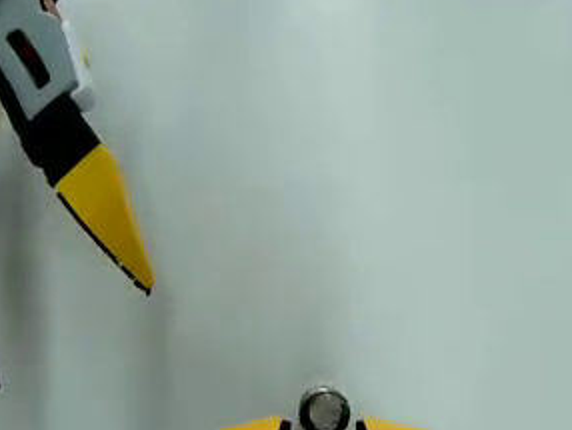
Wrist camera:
Q: For this image, determine the depth of the spot at x=515, y=403. (Unit: cm)
A: About 16 cm.
Q: Tell me: the spot at x=343, y=361 or the spot at x=427, y=45, which is nearer the camera?
A: The spot at x=343, y=361.
Q: Could you estimate how far the spot at x=171, y=81 is from the camera? (Unit: cm)
A: About 24 cm.
Q: Which one's further back, the spot at x=25, y=237 or the spot at x=307, y=391?
A: The spot at x=25, y=237.
Q: Need depth of the spot at x=491, y=85 from the camera. (Unit: cm)
A: About 23 cm.
